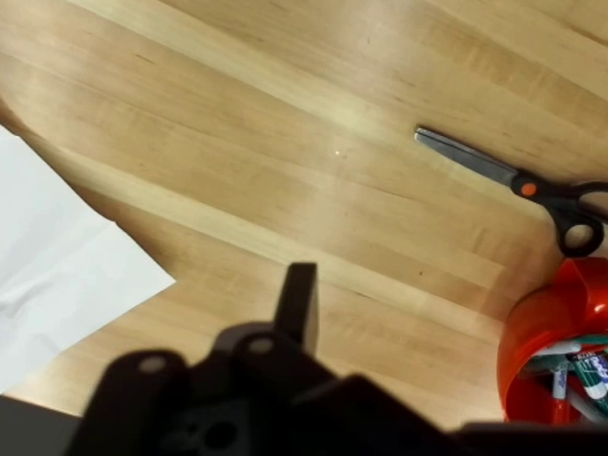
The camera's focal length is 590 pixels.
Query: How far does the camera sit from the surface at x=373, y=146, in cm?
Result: 43.9
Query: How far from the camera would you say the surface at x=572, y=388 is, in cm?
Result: 49.5
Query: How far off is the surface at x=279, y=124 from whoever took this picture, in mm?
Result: 435
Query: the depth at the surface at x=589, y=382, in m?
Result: 0.469
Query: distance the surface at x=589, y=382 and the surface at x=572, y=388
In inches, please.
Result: 1.1
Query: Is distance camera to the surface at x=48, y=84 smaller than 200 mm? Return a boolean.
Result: False
